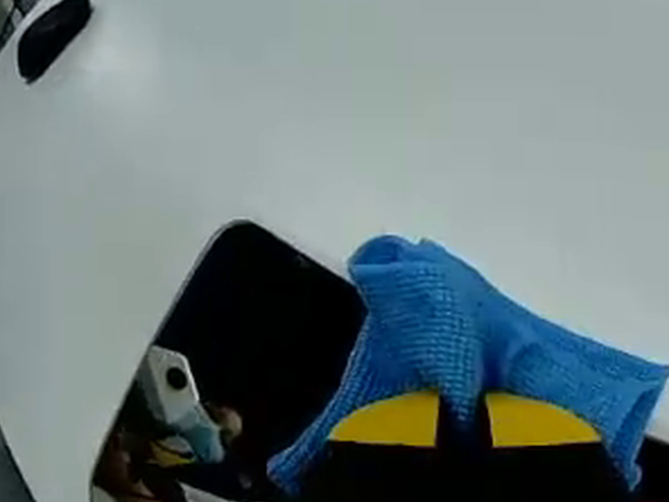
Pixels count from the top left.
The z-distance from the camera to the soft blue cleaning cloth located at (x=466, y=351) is 10.4 cm.
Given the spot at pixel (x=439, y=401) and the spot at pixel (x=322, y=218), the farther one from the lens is the spot at pixel (x=322, y=218).
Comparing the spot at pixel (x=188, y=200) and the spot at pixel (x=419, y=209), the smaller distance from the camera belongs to the spot at pixel (x=419, y=209).
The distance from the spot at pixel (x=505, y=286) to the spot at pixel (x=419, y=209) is 4.1 cm.
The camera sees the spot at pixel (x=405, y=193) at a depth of 16.7 cm.
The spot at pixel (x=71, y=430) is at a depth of 20.4 cm.
